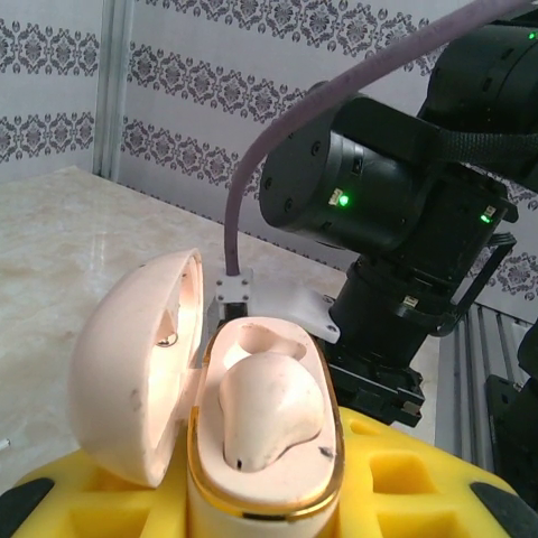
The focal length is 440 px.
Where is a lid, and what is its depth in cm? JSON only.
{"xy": [138, 342], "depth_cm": 6.1}
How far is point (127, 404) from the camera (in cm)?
5.7
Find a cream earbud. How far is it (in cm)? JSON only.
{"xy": [270, 397], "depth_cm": 6.0}
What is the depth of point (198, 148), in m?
0.813
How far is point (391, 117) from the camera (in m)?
0.182
